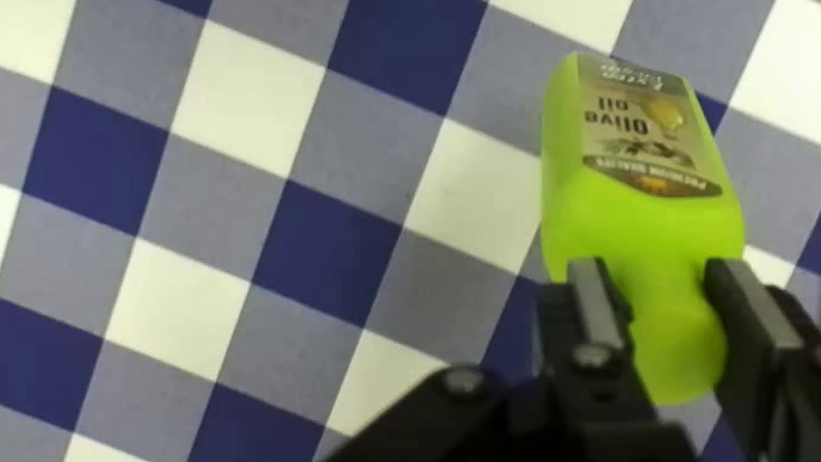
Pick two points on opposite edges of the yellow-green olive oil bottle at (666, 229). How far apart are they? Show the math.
Real size ~ 4.0 cm
Edges: (540, 225), (744, 232)
Size in the image = sqrt((744 - 540)**2 + (232 - 225)**2) = 204 px
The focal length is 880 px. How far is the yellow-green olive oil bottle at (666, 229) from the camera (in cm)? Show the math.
Depth = focal length * real size / size in the image = 880 * 4.0 / 204 = 17.3 cm
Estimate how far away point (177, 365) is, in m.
0.32
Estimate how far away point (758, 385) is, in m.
0.14
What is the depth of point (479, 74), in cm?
29.2
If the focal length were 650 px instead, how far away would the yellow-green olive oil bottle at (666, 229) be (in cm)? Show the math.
Depth = focal length * real size / size in the image = 650 * 4.0 / 204 = 12.7 cm
